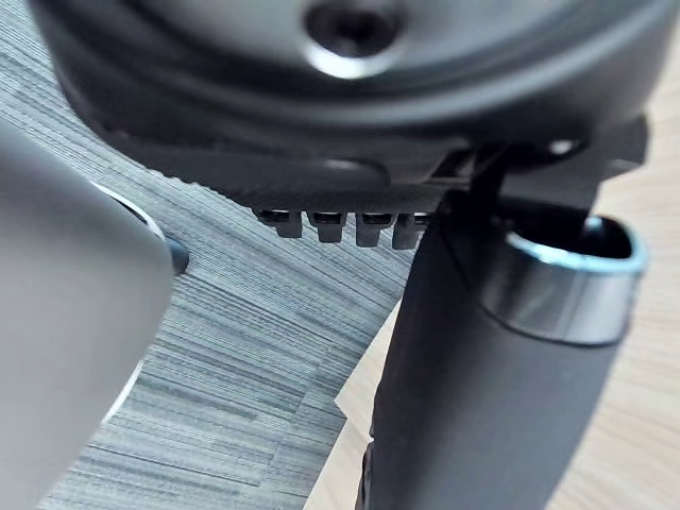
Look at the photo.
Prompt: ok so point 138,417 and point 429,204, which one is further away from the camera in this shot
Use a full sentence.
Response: Between point 138,417 and point 429,204, the more distant from the lens is point 138,417.

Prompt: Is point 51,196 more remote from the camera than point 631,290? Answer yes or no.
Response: Yes.

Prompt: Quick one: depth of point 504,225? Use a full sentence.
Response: Along the camera's viewing axis, point 504,225 is 4.4 cm out.

